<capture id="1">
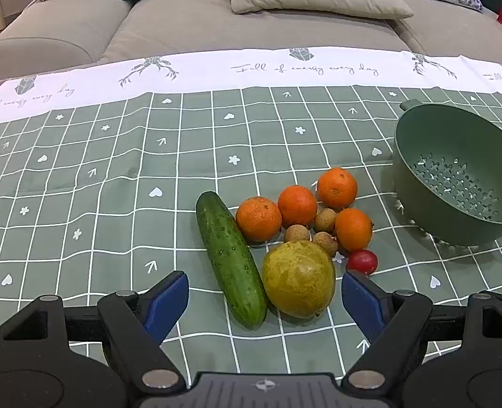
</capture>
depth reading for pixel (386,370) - 6.1 centimetres
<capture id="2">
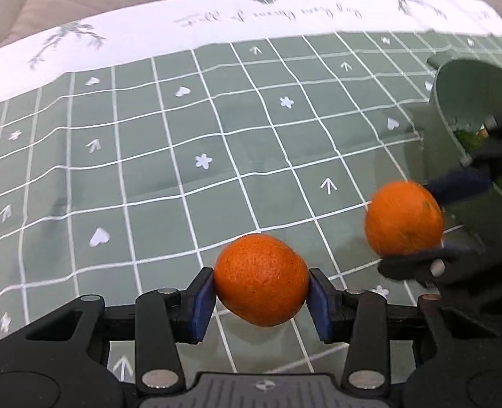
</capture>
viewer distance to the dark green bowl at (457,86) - 29.5 centimetres
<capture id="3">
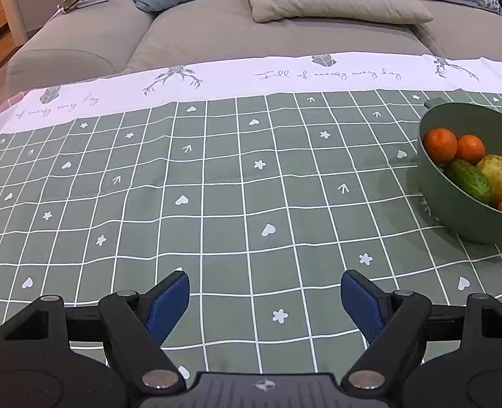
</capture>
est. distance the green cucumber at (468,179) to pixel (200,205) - 28.5 centimetres
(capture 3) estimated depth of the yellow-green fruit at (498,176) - 32.6 centimetres
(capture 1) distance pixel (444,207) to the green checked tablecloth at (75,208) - 40.3 centimetres
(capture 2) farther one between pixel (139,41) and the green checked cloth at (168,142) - Pixel (139,41)
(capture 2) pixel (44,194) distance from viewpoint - 25.8 centimetres
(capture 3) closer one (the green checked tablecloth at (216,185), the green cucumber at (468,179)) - The green cucumber
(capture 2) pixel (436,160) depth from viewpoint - 25.3 centimetres
